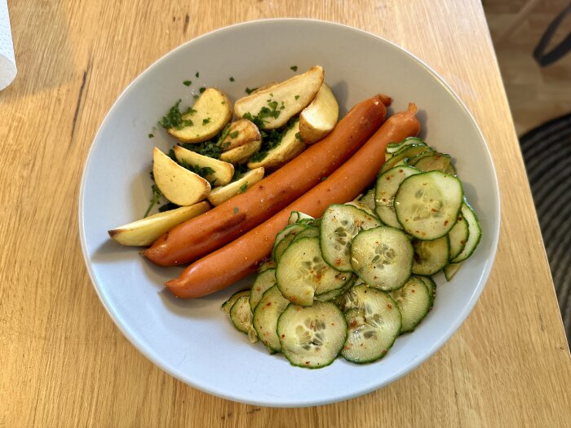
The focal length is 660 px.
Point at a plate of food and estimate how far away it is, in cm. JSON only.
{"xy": [288, 211], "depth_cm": 42.6}
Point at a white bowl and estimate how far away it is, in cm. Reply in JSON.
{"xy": [203, 319], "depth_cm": 40.8}
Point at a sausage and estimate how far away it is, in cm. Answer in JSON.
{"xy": [307, 204], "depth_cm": 42.8}
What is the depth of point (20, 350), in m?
0.406
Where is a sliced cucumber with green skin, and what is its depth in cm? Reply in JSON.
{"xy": [371, 326], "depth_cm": 37.6}
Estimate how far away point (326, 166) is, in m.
0.444
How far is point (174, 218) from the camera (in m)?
0.418
